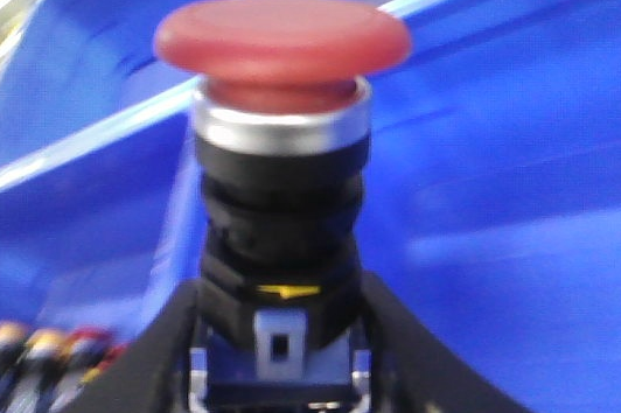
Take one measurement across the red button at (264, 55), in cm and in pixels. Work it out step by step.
Physical span ≈ 3.6 cm
Edge pixels: (158, 55), (406, 55)
Span in pixels = 406 − 158 = 248 px
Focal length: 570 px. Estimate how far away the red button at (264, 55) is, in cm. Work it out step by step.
Depth = focal length × physical span / span in pixels = 570 × 3.6 / 248 = 8.3 cm
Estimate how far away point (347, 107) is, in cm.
8.2
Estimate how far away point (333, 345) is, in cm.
8.6
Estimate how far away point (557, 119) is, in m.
0.34
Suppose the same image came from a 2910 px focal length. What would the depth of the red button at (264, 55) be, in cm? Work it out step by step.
Depth = focal length × physical span / span in pixels = 2910 × 3.6 / 248 = 42.2 cm
